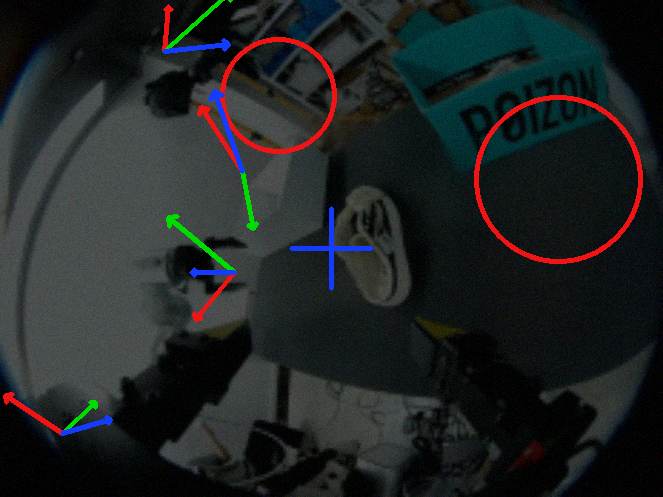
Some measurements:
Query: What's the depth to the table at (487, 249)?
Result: 0.266m
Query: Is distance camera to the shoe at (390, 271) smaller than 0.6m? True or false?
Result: true
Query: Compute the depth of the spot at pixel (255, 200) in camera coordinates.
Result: 0.870m
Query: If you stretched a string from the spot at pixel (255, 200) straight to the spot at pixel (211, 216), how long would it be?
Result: 0.943m
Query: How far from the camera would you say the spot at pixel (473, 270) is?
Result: 0.274m
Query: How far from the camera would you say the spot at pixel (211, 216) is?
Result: 1.557m
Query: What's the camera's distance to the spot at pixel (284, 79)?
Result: 1.981m
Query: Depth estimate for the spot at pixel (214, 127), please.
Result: 1.664m
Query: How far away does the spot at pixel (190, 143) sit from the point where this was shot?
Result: 1.479m
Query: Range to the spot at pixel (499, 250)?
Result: 0.249m
